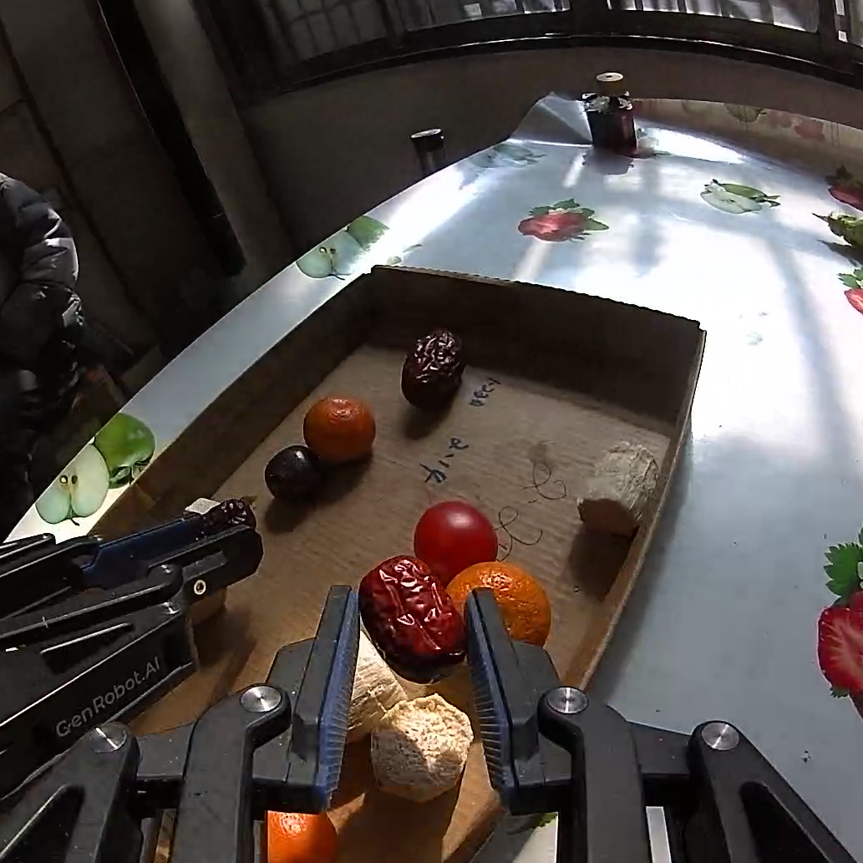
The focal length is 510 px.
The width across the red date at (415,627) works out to 2.0 cm.
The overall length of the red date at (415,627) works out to 3.0 cm.
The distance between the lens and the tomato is 17.2 cm.
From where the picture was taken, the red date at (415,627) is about 11.1 cm away.
